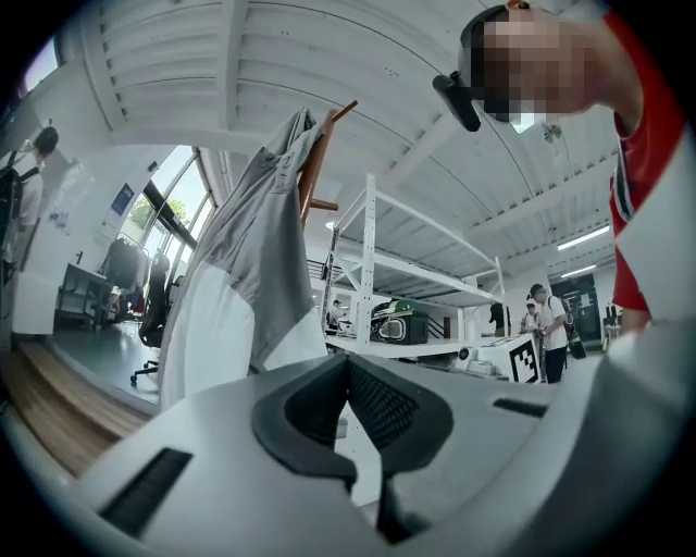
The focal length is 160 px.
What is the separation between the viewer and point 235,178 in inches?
154.98

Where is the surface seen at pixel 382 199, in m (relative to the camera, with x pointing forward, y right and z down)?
(0.920, 0.216, -0.468)

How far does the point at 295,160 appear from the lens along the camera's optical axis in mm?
206

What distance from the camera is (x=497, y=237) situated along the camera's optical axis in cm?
258.7

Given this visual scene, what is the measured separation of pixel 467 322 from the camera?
6.127 ft

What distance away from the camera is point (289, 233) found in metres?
0.174

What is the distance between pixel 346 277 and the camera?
1.109 m

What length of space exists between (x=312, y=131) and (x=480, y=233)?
140.62 inches

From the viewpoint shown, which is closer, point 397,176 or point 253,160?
point 253,160

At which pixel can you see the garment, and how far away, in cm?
(257, 271), 13.0 cm

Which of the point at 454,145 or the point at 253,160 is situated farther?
the point at 454,145

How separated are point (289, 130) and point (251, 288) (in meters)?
0.329

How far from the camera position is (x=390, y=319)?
0.880m

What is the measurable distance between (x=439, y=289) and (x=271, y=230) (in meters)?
1.361

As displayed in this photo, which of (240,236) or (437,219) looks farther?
(437,219)

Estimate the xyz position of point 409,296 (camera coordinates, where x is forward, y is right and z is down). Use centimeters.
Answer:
(158.5, 63.6, 19.6)

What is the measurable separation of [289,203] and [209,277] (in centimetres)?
11.8

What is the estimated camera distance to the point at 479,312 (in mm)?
1817
